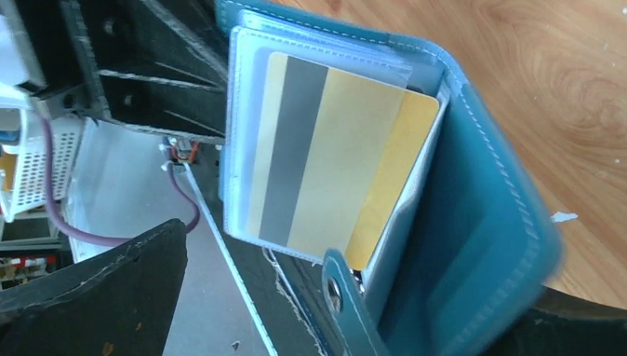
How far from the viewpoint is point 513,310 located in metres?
0.070

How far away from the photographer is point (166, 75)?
151mm

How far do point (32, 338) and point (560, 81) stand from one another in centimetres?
22.7

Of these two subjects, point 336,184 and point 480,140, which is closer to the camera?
point 480,140

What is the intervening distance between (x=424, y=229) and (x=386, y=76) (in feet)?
0.151

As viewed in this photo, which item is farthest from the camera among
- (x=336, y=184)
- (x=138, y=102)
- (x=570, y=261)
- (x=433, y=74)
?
(x=570, y=261)

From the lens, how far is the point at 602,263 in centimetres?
18.4

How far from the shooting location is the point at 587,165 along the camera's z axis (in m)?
0.188

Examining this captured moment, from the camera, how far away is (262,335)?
1.179 feet

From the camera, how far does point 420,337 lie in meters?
0.095

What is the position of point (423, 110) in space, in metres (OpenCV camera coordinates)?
(0.032, -0.020, 0.116)

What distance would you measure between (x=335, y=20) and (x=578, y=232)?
0.513ft

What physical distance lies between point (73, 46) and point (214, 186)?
10.93 inches

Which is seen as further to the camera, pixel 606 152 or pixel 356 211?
pixel 606 152

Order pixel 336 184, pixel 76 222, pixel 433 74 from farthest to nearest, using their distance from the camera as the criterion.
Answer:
pixel 76 222 → pixel 336 184 → pixel 433 74

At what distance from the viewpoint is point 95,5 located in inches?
5.44

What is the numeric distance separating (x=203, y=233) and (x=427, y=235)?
0.360 meters

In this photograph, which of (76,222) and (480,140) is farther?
(76,222)

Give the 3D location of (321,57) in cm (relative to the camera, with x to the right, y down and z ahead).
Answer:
(0.2, -3.6, 12.0)

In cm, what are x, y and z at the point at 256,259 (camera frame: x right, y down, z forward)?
(-5.2, 7.5, 36.5)

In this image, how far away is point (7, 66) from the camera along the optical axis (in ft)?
1.053

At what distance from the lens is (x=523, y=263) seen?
0.067m

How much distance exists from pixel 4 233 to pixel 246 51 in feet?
15.045
